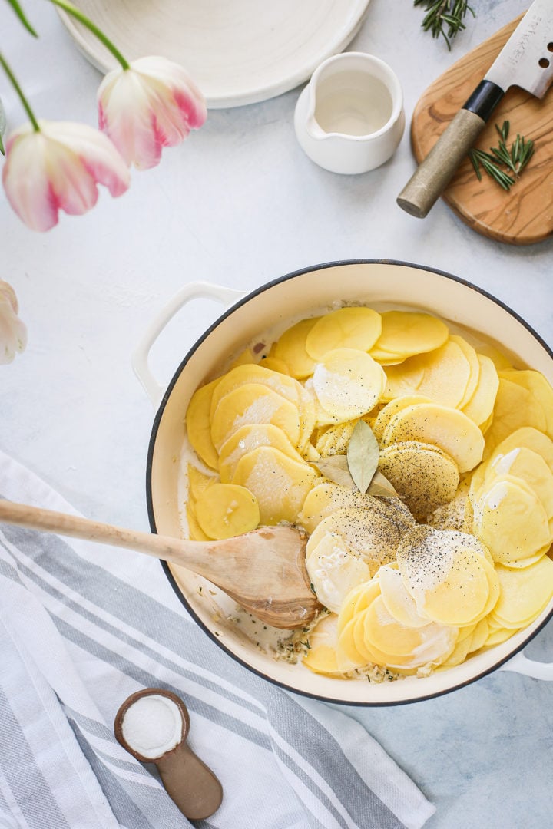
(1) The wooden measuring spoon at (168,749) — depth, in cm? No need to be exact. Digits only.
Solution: 76
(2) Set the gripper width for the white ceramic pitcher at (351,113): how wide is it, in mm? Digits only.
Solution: 77
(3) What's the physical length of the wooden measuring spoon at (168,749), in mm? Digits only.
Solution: 101
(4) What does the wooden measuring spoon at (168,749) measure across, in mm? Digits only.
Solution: 40
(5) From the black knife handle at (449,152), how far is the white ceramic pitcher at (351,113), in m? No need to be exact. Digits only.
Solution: 0.09
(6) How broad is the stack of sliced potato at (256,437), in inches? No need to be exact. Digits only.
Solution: 3
